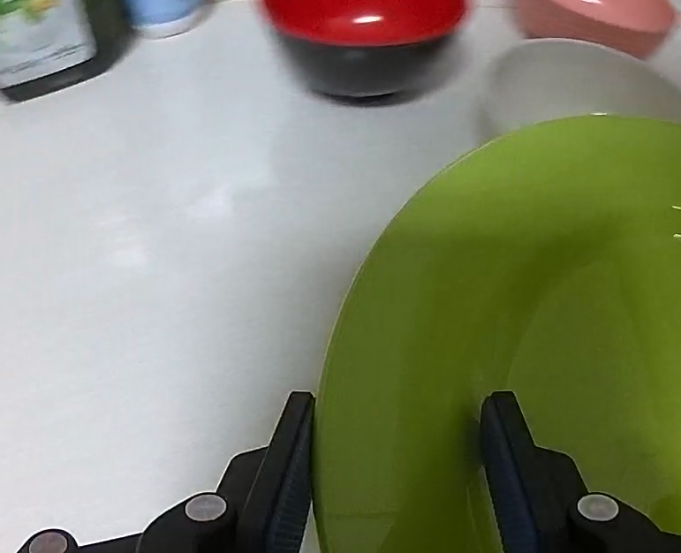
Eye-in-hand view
Q: please estimate depth for point x=55, y=484
Roughly is fine.
A: 18 centimetres
Q: Where in the image can you see a red bowl?
A: x=364, y=13
Q: Point x=203, y=465 closer than point x=5, y=298? Answer yes or no.
A: yes
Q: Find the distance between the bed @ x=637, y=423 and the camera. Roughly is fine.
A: not found
Q: Locate a green plate and estimate the distance from the camera (centimetres).
A: x=655, y=375, 13 centimetres
